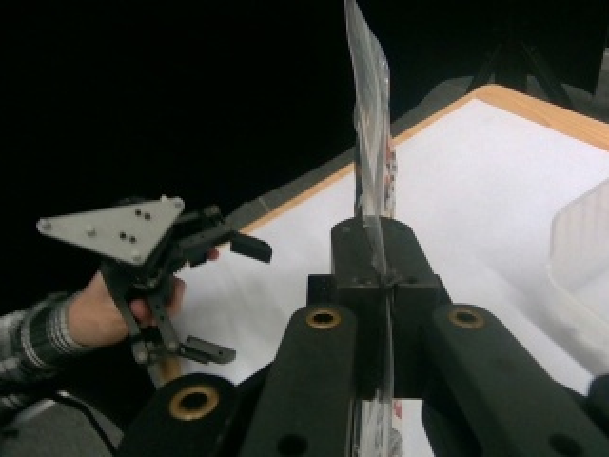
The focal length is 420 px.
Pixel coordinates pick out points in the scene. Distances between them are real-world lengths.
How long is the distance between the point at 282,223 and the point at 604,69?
67.15 inches

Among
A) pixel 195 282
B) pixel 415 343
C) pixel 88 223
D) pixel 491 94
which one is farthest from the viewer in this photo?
pixel 491 94

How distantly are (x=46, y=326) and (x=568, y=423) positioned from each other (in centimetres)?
42.3

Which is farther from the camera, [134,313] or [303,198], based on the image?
[303,198]

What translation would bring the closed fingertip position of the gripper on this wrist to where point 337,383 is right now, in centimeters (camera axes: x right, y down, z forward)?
(-1.2, 1.5, -5.5)

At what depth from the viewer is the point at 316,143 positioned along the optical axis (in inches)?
50.42

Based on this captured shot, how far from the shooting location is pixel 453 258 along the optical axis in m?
0.401

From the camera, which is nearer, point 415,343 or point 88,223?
point 415,343

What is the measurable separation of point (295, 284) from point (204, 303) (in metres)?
0.111

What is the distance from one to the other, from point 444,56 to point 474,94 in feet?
3.112

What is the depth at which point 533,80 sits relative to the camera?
159.3 centimetres

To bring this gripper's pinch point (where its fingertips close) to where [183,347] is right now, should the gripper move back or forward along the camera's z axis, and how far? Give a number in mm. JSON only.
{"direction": "forward", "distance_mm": 213}

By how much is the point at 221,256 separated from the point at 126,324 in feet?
0.673

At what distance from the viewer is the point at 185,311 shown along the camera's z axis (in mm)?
482

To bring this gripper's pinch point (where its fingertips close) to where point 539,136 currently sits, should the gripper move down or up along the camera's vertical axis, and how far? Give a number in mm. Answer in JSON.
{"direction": "up", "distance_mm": 116}

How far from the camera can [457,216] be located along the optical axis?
1.426 feet

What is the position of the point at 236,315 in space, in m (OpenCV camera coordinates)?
(-0.071, 0.093, 0.450)

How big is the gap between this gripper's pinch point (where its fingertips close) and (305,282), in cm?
34.1

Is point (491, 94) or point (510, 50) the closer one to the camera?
point (491, 94)

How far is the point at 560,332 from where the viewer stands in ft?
1.036

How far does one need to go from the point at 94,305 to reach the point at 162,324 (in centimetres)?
7.1

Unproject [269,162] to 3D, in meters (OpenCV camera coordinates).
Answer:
(-0.102, -0.195, 1.240)

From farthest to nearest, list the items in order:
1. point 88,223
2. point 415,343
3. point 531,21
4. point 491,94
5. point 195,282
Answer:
point 531,21, point 491,94, point 195,282, point 88,223, point 415,343

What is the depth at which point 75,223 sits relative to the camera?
308 mm

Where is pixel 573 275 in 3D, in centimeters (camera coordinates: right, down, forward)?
(22.6, 3.9, 33.1)

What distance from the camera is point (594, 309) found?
1.041ft

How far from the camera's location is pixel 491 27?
137.6 cm
